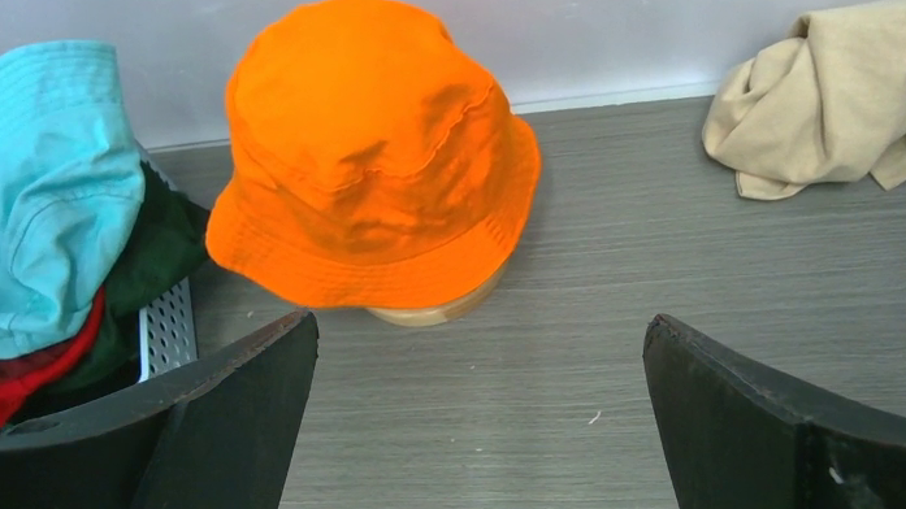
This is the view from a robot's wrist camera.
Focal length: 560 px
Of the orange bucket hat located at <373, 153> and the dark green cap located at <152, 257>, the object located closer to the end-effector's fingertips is the orange bucket hat.
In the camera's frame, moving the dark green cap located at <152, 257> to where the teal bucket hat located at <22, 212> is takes 0.063m left, 0.031m up and 0.045m back.
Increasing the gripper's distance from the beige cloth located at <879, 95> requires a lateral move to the left.
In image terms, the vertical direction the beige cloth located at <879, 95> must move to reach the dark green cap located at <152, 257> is down.
